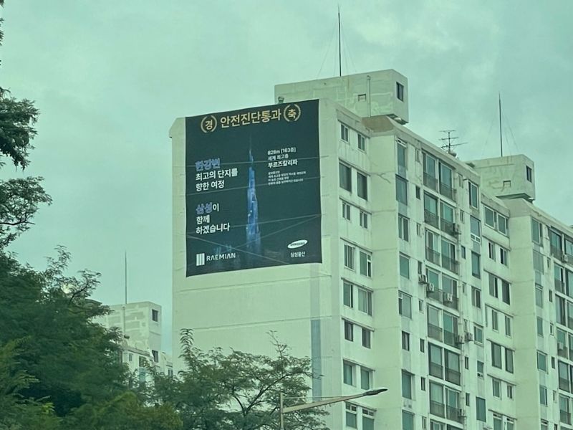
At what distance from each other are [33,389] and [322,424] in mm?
18161

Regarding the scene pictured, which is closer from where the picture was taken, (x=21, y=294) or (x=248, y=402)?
(x=21, y=294)

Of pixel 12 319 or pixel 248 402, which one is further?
pixel 248 402

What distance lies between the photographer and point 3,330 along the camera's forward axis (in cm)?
5834

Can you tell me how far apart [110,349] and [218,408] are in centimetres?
536

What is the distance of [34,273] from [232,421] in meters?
11.0

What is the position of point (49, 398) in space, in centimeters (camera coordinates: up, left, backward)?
(-610, 792, -5888)

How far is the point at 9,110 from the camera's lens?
5294 cm

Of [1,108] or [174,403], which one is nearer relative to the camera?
[1,108]

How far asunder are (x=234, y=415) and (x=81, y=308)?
8.08 m

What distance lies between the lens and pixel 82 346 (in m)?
62.1

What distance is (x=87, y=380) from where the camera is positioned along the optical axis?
6000cm

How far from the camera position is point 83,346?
6225 centimetres

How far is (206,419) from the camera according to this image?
228 ft

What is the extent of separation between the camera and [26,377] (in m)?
54.0

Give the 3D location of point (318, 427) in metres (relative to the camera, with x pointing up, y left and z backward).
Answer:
(-8.78, -1.32, -73.00)

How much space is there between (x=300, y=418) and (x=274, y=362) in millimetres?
3103

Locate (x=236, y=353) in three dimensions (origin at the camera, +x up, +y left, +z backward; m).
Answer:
(-5.85, 2.10, -74.50)

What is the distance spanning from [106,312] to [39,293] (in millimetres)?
7627

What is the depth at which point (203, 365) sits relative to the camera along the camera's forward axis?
73.4 m

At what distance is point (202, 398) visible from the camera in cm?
7069
